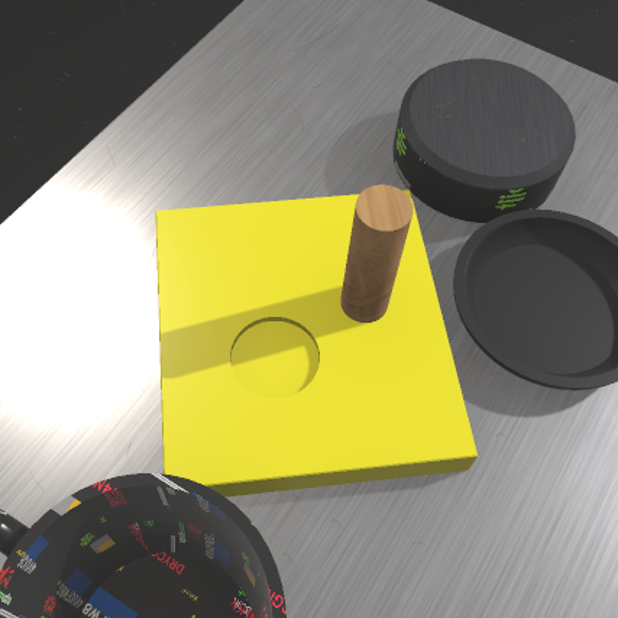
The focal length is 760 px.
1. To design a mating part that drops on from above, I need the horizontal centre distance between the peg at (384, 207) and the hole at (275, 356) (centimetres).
4.7
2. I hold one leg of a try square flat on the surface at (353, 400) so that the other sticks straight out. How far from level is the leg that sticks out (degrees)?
90
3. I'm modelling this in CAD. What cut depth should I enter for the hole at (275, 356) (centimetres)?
0.4
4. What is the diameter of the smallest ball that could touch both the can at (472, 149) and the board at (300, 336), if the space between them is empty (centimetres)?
0.9
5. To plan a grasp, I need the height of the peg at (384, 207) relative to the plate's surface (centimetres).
6.8
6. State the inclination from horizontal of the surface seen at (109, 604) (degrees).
0
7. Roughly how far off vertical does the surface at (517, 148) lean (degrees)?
90
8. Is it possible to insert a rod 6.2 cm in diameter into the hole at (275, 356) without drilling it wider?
nope
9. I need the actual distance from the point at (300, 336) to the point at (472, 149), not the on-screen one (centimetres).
12.1
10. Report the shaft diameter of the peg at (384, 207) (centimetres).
2.1
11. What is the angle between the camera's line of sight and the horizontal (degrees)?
61
